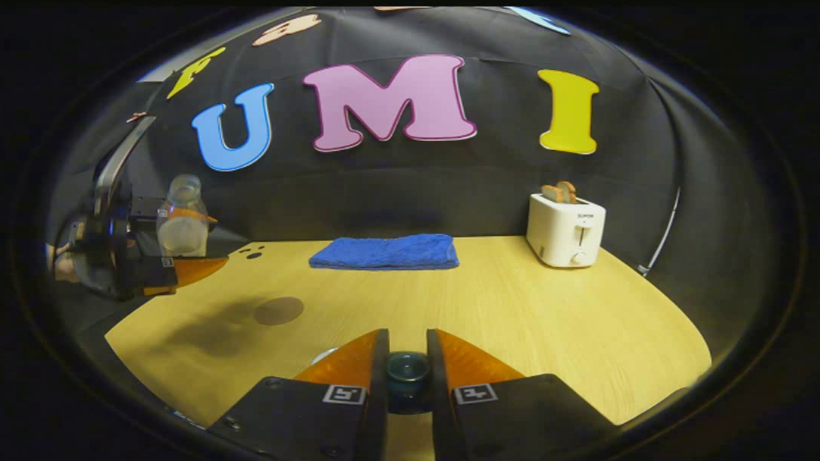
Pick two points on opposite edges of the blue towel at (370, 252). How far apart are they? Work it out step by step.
True size ≈ 38.1 cm
Opposite edges: (316, 254), (454, 250)
Apparent size = √((454 - 316)² + (254 - 250)²) = 138 px
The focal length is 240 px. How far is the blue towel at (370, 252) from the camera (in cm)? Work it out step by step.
Distance from the camera = focal length × true size / apparent size = 240 × 38.1 / 138 = 66.3 cm
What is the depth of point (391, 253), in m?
0.610
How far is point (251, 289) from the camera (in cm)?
52.0
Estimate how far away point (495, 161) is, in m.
0.571
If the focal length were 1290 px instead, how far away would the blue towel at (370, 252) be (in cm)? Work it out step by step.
Distance from the camera = focal length × true size / apparent size = 1290 × 38.1 / 138 = 356.2 cm
